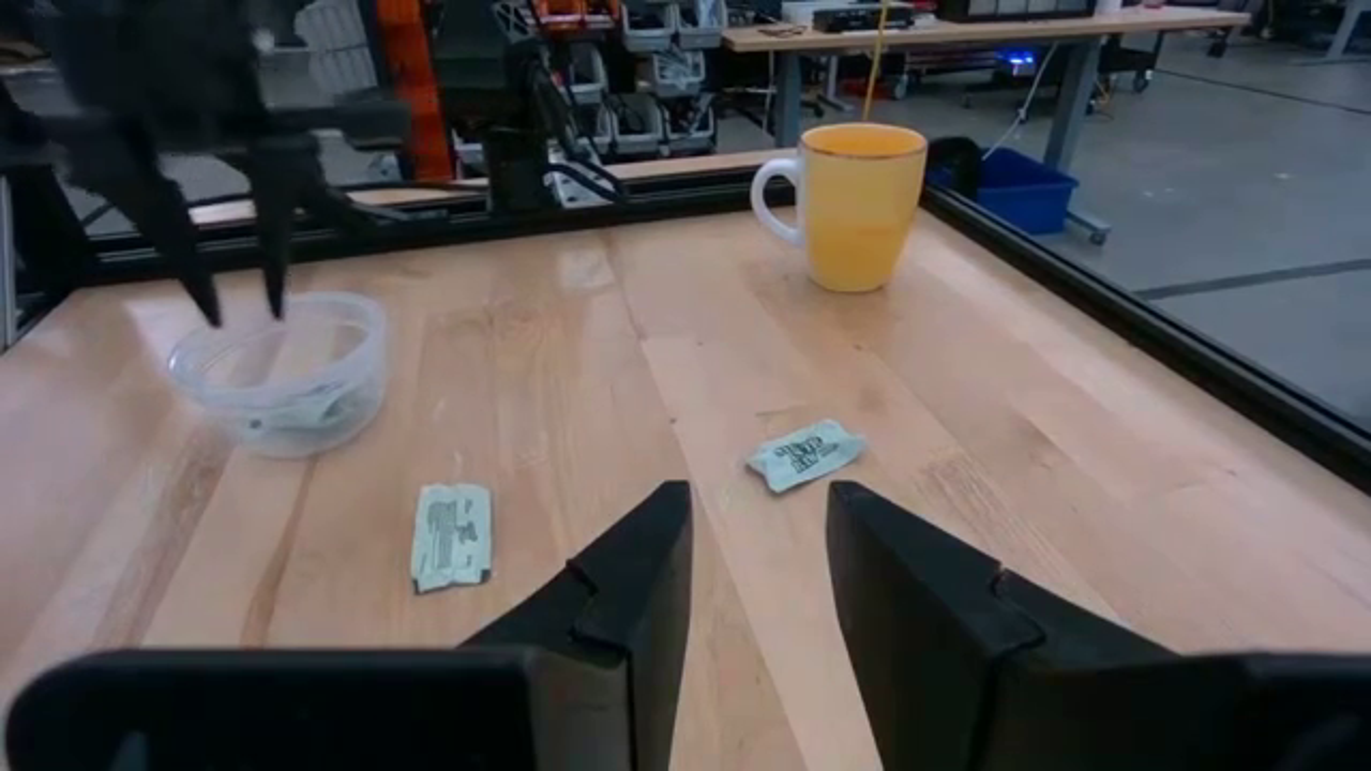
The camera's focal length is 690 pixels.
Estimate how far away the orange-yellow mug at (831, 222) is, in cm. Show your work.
Real span ≈ 11.1 cm
Opposite edges: (822, 286), (845, 125)
Apparent span = √((845 − 822)² + (286 − 125)²) = 163 px
Distance = focal length × real span ÷ apparent span = 690 × 11.1 ÷ 163 = 47.0 cm
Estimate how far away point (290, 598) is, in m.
0.28
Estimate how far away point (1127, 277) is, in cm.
225.0
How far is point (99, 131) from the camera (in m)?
0.27
